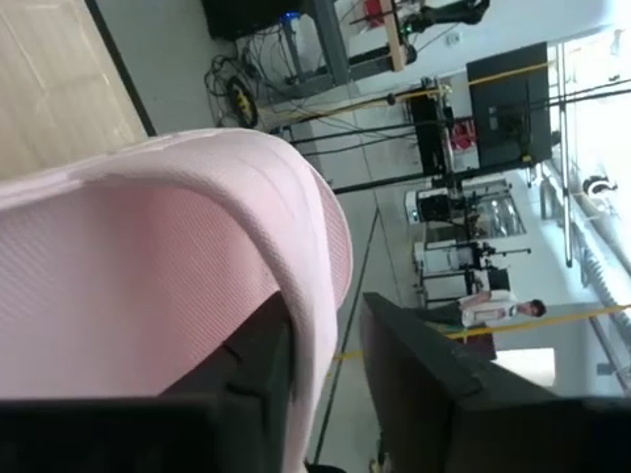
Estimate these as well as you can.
Would you say the point at (34,146) or the point at (479,246) is farther from the camera?
Answer: the point at (479,246)
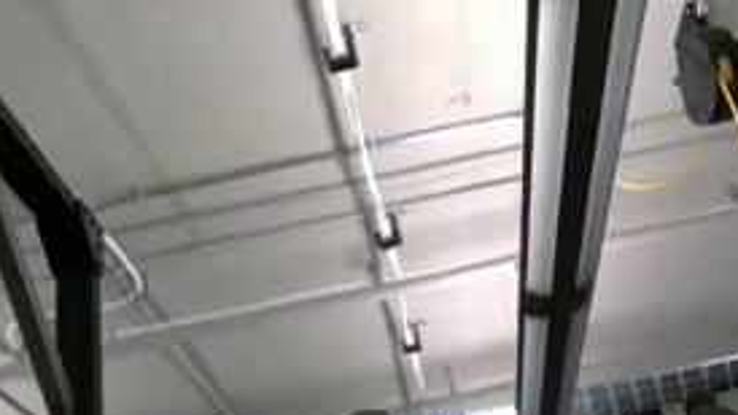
Would you say the point at (364,154) or the point at (583,95) is farther from the camera?
Answer: the point at (364,154)
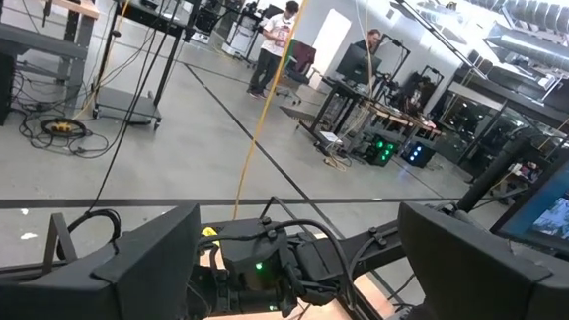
Would you say the point at (15,272) or the point at (450,234) is farther from the camera?
Answer: the point at (15,272)
